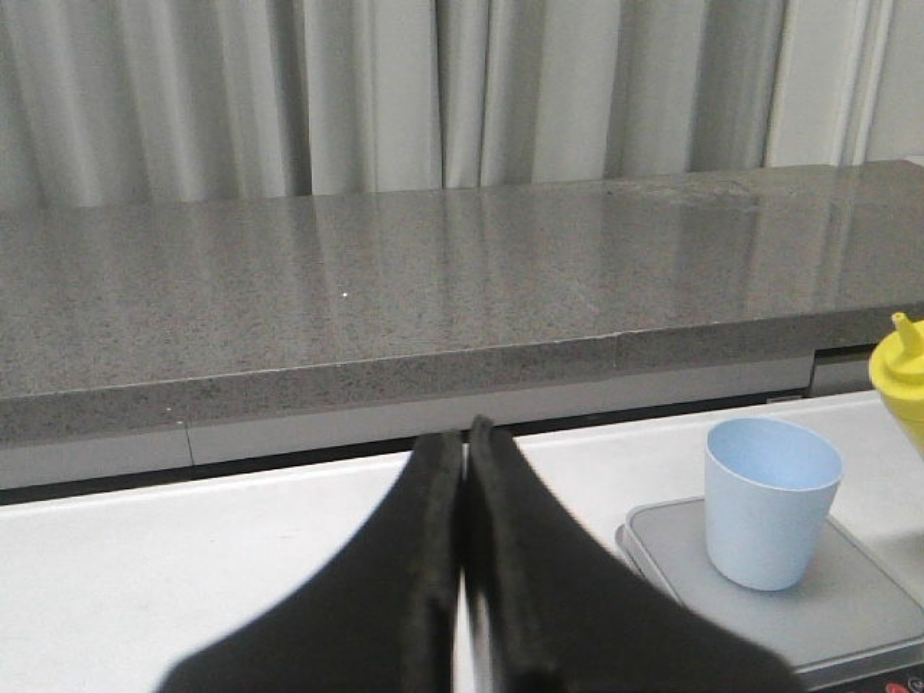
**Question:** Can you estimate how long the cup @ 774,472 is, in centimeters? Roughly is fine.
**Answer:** around 10 cm

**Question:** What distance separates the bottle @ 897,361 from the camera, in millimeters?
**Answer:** around 419 mm

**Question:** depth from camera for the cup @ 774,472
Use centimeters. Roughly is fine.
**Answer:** around 45 cm

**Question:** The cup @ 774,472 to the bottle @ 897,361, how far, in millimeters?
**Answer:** around 97 mm

